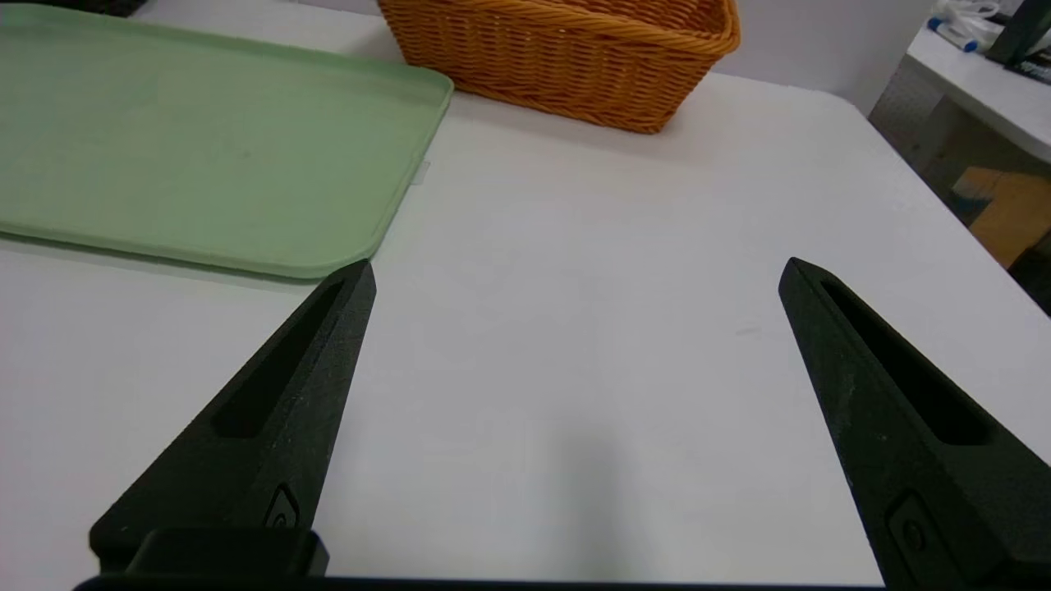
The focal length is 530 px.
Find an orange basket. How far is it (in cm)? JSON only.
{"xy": [600, 62], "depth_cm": 39.1}
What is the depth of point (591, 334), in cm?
26.1
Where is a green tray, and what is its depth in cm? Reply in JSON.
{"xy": [206, 148], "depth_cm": 33.3}
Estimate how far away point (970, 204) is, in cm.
150.4
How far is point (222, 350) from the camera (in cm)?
22.6
